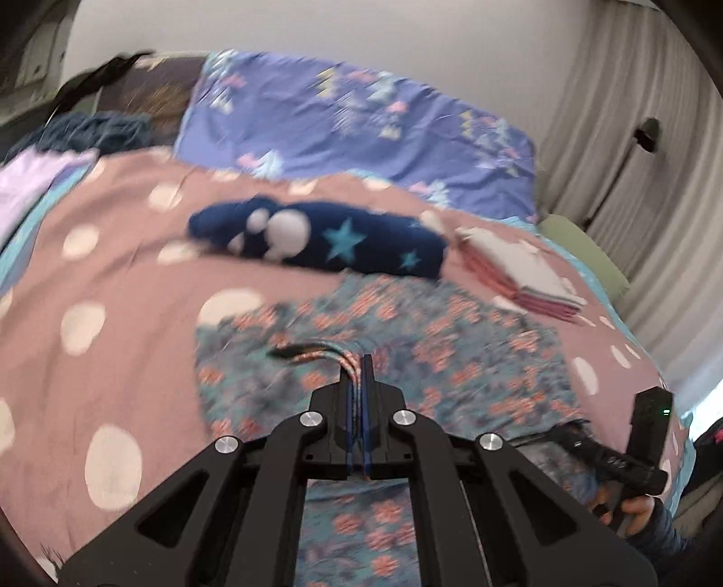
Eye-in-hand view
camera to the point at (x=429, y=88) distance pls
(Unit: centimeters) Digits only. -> 84.0
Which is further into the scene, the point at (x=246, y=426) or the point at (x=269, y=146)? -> point at (x=269, y=146)
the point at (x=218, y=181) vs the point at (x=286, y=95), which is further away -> point at (x=286, y=95)
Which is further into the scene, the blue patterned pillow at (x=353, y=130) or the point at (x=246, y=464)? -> blue patterned pillow at (x=353, y=130)
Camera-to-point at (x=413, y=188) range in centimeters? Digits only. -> 92.2
